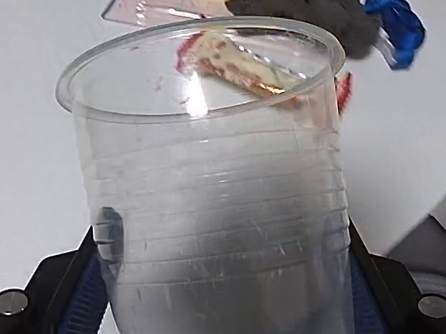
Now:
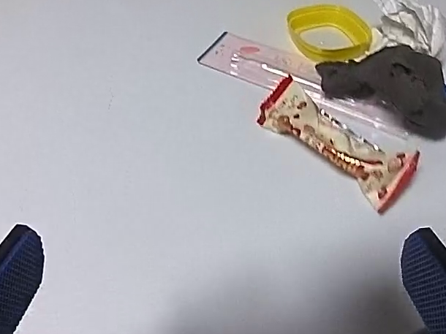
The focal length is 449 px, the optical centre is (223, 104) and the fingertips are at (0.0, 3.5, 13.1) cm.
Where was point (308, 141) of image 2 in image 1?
[233, 80]
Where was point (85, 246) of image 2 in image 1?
[26, 235]
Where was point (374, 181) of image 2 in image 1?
[309, 109]
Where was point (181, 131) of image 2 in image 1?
[99, 93]
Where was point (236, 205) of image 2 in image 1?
[172, 158]
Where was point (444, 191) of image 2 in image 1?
[378, 109]
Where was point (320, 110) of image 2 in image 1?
[239, 47]
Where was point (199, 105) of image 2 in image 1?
[113, 62]
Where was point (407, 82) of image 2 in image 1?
[325, 6]
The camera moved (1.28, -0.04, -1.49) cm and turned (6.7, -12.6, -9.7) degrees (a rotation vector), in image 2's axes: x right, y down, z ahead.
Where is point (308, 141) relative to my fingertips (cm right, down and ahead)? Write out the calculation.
In image 1: (233, 80)
Lens distortion: small
Corrected for the turn = (233, 80) rotated by (-6.7, 12.6, 9.7) degrees = (333, 143)
Parallax in x = 333 − 308 = 25 px
Pixels from centre = 333 − 223 = 110 px
Depth = (focal length × move right − pixels from centre × move ahead) / parallax = (449 × 1.28 − 110 × (-1.49)) / 25 = (574.72 − (-163.9)) / 25 = 738.62 / 25 = 29.5 cm
Right of the camera = (x − centre x) × depth / focal length = (308 − 223) × 29.5 / 449 = 5.6 cm
Down from the camera = (y − centre y) × depth / focal length = (141 − 104) × 29.5 / 449 = 2.4 cm
Offset = (right, down, depth) − fingertips = (5.6, 2.4, 29.5) − (0.0, 3.5, 13.1) = (5.6, -1.1, 16.4) cm
Between the fingers? no
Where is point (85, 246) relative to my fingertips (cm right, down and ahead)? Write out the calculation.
In image 1: (26, 235)
Lens distortion: too large to triangulate
Depth ≈ 26.5 cm
Right of the camera ≈ -8.8 cm
Down from the camera ≈ 9.0 cm
Offset = (right, down, depth) − fingertips = (-8.8, 9.0, 26.5) − (0.0, 3.5, 13.1) = (-8.8, 5.5, 13.4) cm
Between the fingers? no
